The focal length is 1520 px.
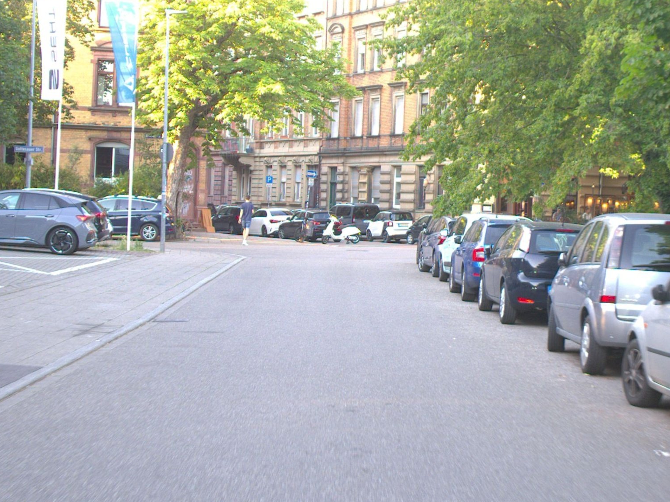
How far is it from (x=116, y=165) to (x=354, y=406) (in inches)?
2512

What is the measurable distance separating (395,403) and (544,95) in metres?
21.3

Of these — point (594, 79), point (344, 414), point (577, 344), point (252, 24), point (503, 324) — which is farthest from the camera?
point (252, 24)

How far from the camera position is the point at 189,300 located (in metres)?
24.6

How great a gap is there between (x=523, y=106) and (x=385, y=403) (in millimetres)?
23327

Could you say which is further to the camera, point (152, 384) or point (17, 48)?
point (17, 48)

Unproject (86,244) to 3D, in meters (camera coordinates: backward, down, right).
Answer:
(-37.98, -0.17, -6.20)

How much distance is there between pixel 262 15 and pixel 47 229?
23.7 m

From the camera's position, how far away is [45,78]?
47574mm

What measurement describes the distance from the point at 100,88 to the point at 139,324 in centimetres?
5008

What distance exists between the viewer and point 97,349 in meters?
16.2

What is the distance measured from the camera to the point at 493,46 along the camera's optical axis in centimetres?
3191

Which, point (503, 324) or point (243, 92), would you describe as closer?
point (503, 324)

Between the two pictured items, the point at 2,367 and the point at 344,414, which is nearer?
the point at 344,414

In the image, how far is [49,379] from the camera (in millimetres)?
13366

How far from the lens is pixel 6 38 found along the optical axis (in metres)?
50.1

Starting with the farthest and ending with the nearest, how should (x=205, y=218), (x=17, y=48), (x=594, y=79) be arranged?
1. (x=205, y=218)
2. (x=17, y=48)
3. (x=594, y=79)

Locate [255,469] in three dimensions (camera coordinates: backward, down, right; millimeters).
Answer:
(-8724, 1248, -459)

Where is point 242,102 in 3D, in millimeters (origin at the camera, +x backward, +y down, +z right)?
(-56949, -5552, -3459)

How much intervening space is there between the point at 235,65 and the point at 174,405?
46.9 m

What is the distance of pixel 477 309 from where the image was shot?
24402mm

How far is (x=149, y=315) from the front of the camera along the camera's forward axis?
840 inches

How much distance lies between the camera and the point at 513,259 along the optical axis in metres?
22.2
